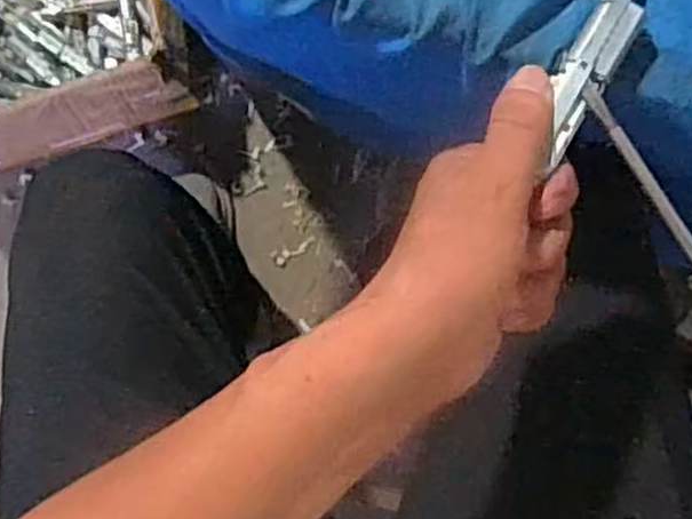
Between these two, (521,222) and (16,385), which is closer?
(521,222)

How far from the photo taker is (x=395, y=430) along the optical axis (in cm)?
30.7

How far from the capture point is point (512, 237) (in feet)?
0.967

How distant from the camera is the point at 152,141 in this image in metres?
0.997

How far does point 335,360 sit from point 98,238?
26.0 cm

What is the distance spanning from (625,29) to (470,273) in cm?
12.0

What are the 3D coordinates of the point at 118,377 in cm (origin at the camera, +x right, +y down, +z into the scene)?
(-13.2, 6.8, 49.0)

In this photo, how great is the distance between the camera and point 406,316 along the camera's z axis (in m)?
0.288

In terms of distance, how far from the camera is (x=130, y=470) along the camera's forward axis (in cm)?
29.8

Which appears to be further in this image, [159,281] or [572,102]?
[159,281]

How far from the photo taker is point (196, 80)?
97.3 centimetres

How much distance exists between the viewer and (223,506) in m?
0.290

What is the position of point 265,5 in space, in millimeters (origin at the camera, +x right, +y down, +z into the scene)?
(-35, -111, 352)

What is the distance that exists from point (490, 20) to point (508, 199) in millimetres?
90

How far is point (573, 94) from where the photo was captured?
12.54 inches

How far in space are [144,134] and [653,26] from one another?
76.6 centimetres

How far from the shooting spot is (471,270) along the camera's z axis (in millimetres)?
290

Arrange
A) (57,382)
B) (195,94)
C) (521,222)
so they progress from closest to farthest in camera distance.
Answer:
(521,222) < (57,382) < (195,94)

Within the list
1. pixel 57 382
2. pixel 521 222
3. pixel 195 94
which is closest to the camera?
pixel 521 222

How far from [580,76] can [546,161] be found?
37mm

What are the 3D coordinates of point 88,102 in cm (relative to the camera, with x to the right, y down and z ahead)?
(-25.8, -15.9, 82.6)

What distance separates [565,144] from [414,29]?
0.081 metres
